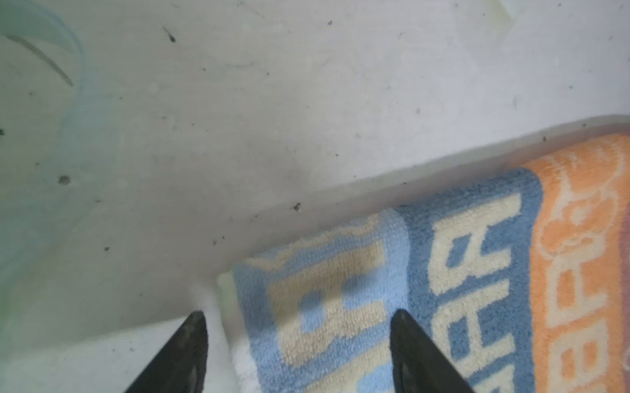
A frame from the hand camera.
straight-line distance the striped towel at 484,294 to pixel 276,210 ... 9.9 cm.
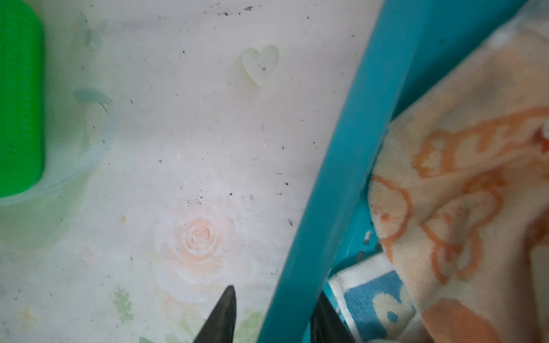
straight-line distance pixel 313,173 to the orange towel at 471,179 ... 9.8 cm.
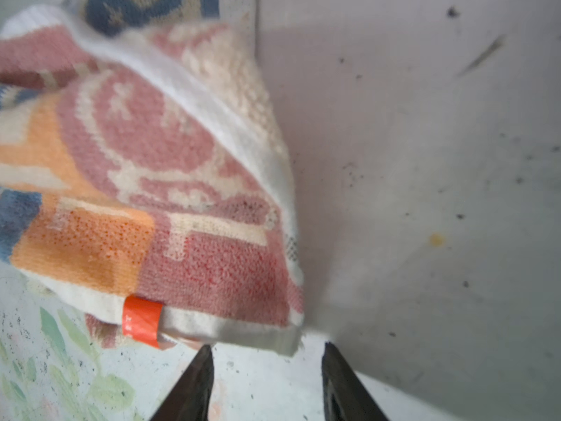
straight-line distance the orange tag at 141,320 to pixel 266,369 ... 6.2 cm.
